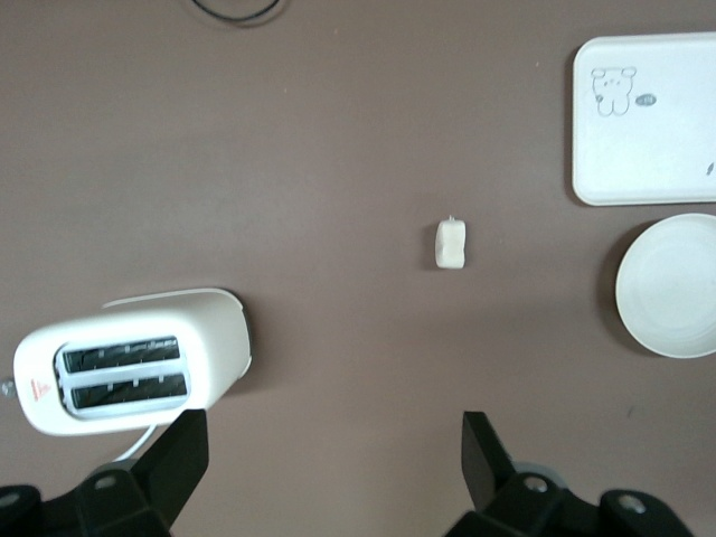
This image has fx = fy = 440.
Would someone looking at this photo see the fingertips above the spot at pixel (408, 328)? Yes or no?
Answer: No
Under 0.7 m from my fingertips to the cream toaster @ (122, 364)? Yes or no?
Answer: Yes
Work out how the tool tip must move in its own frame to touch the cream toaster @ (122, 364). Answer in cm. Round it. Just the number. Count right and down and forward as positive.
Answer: [-27, +7, +33]
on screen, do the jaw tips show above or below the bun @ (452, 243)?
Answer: Below
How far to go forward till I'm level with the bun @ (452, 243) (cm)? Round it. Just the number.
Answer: 41
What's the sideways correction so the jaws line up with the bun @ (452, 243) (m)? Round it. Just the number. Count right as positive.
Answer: +0.13
